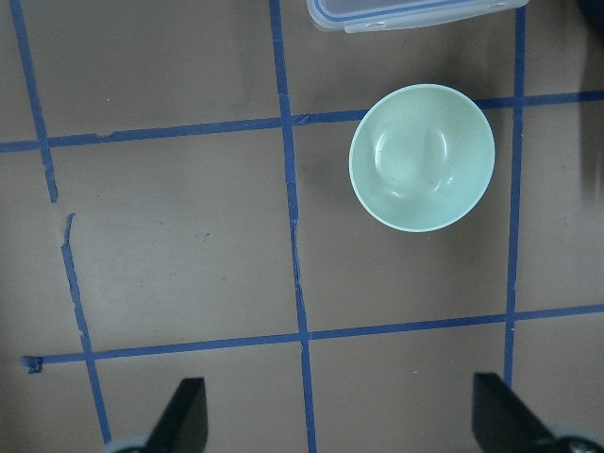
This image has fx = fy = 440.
Tell me the distance between the surface at [200, 254] and the surface at [12, 42]. Answer in mm. Reply in plain English.
Answer:
The segment joining the surface at [200, 254] and the surface at [12, 42] has a length of 274 mm.
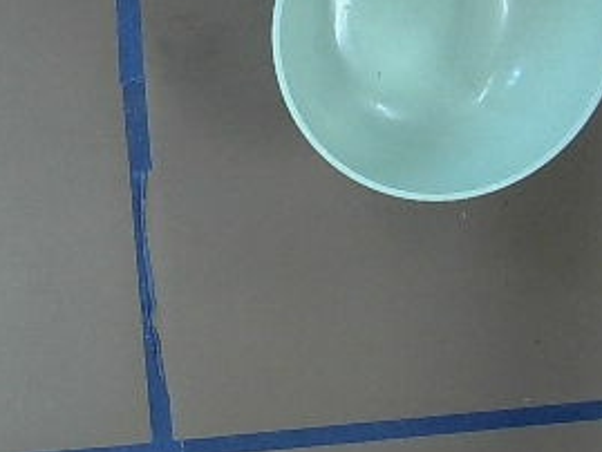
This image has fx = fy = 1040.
Tell me the distance between the surface at [578, 189] and the surface at [433, 182]. Answer in mm. Reply in plain English.
Answer:
The segment joining the surface at [578, 189] and the surface at [433, 182] has a length of 96 mm.
